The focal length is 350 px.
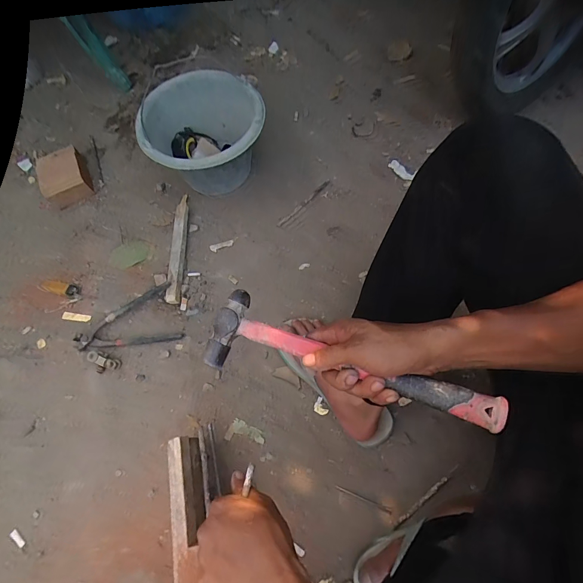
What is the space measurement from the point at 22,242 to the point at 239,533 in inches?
31.38

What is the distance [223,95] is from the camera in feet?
2.376

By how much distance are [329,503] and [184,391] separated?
32.5 centimetres

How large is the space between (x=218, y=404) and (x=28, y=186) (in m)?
0.701

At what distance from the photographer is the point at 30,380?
67.6 cm

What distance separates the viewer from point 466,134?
1.175ft

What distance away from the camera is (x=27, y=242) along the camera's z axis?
2.591 ft

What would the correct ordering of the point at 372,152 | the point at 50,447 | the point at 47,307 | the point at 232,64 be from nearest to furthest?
the point at 50,447, the point at 47,307, the point at 372,152, the point at 232,64

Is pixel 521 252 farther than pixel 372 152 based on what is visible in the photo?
No

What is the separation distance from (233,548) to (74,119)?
3.321 feet

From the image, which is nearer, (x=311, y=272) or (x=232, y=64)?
(x=311, y=272)

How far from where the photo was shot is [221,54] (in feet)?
3.088

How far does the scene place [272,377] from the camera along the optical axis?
67.3 cm

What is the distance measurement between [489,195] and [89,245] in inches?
30.45

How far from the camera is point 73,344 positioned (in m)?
0.697

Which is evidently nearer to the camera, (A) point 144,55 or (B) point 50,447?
(B) point 50,447

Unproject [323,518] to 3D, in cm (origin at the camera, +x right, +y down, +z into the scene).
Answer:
(5.3, 37.8, 58.5)

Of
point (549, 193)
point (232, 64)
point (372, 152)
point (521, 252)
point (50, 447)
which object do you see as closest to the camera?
point (549, 193)

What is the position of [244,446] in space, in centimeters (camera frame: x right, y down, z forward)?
(-8.4, 27.9, 63.1)

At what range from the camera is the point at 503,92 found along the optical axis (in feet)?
2.665

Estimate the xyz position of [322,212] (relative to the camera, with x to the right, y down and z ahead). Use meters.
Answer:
(0.071, -0.178, 0.790)

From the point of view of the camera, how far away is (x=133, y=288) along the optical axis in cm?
74.4

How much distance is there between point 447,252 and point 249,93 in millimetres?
500
